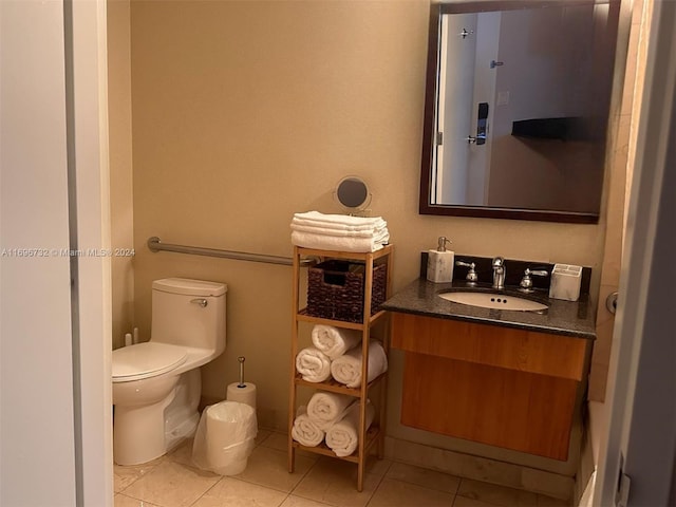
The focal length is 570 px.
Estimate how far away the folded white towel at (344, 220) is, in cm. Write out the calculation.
Opposite edges: (293, 217), (385, 221)
Actual span ≈ 36.6 cm
Span in the image = √((385 - 293)² + (221 - 217)²) = 92 px
Depth = focal length × actual span / span in the image = 570 × 36.6 / 92 = 226.8 cm
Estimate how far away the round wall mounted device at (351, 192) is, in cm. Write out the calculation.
Opposite edges: (352, 176), (352, 212)
Actual span ≈ 16.0 cm
Span in the image = 212 - 176 = 36 px
Depth = focal length × actual span / span in the image = 570 × 16.0 / 36 = 253.3 cm
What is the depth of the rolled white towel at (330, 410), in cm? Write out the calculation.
Opposite edges: (345, 395), (320, 427)
Actual span ≈ 17.0 cm
Span in the image = √((345 - 320)² + (427 - 395)²) = 41 px
Depth = focal length × actual span / span in the image = 570 × 17.0 / 41 = 236.3 cm
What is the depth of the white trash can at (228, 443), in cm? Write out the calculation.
Opposite edges: (224, 400), (224, 476)
Actual span ≈ 32.6 cm
Span in the image = 476 - 400 = 76 px
Depth = focal length × actual span / span in the image = 570 × 32.6 / 76 = 244.5 cm
